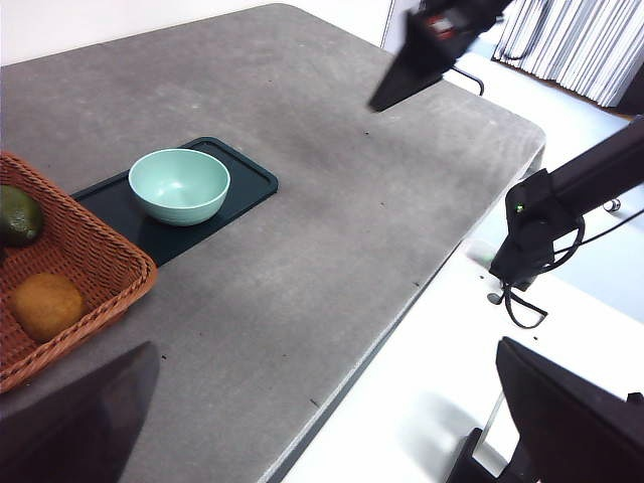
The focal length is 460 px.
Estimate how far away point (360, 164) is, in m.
0.78
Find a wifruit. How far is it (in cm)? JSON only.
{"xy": [47, 306], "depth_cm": 42.0}
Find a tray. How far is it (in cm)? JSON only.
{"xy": [247, 181], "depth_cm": 68.6}
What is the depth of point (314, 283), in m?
0.57
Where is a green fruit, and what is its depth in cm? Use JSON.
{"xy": [17, 214], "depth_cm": 48.5}
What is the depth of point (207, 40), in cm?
100.0
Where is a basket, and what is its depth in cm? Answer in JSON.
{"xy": [106, 266], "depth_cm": 49.0}
